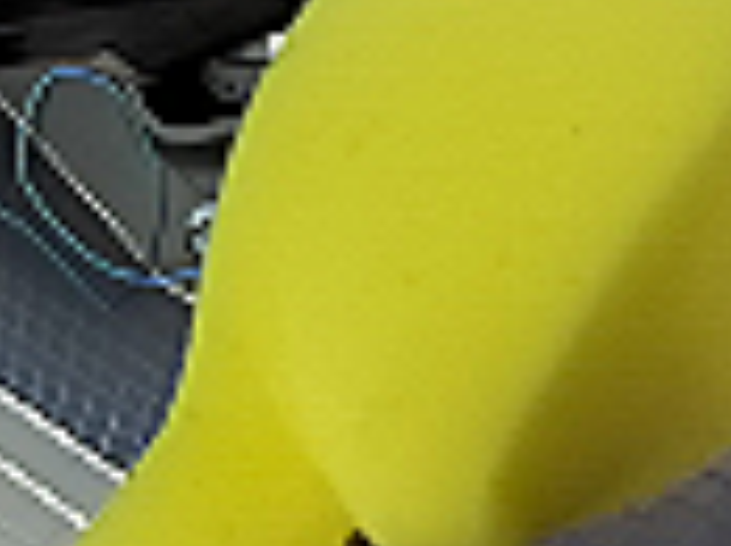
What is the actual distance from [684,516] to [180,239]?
1.971ft

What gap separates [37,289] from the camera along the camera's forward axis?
942mm

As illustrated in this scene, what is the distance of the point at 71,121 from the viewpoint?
1.870 feet

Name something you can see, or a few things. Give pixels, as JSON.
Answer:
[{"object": "bright yellow sponge", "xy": [550, 256]}]

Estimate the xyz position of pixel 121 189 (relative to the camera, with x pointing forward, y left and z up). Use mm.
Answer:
(576, 198, 68)

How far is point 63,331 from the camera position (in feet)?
3.16

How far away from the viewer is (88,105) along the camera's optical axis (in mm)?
557

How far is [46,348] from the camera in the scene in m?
1.00

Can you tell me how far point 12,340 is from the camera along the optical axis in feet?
3.35

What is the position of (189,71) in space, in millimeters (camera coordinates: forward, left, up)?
(529, 131, 150)

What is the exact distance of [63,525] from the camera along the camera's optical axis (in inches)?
42.00

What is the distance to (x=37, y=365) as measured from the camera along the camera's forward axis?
3.360 ft
